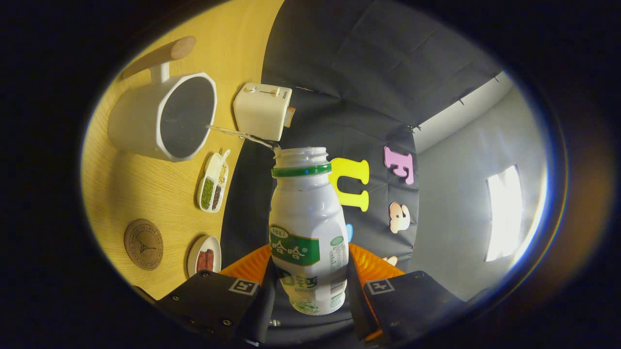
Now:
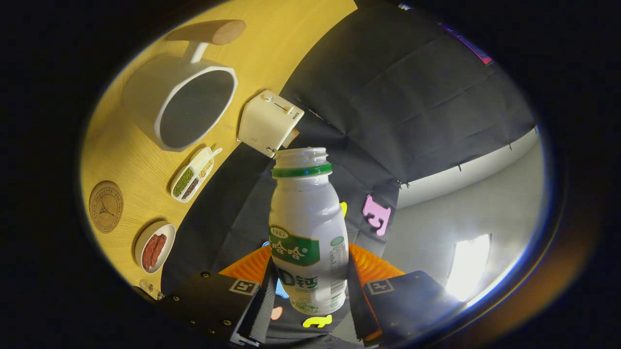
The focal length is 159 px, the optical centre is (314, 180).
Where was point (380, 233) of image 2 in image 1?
[409, 182]
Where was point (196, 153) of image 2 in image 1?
[207, 162]
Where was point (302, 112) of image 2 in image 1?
[289, 90]
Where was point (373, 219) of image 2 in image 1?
[397, 169]
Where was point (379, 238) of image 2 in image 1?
[410, 187]
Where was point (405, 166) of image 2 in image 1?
[409, 110]
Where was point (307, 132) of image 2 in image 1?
[303, 105]
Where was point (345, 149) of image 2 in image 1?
[346, 110]
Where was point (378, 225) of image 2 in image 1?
[405, 173]
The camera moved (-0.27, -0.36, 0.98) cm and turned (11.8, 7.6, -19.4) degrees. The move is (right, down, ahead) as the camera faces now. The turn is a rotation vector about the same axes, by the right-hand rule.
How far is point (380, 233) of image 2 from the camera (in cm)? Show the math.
In image 1: (409, 182)
Lens distortion: too large to triangulate
Estimated depth ≈ 127.7 cm
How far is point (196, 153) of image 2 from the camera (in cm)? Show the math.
In image 1: (207, 162)
Lens distortion: too large to triangulate
Estimated depth ≈ 28.0 cm
